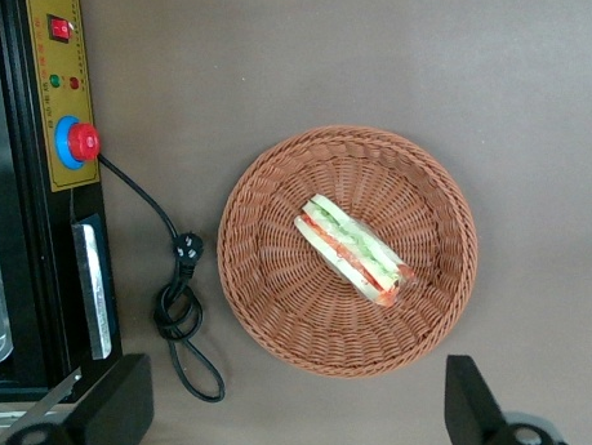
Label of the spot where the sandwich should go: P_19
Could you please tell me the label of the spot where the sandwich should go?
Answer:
P_19
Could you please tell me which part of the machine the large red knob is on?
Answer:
The yellow control panel
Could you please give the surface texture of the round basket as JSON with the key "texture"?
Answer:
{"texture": "woven"}
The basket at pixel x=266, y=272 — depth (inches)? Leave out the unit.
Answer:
24.6
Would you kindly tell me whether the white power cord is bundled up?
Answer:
Yes, but the cord is black.
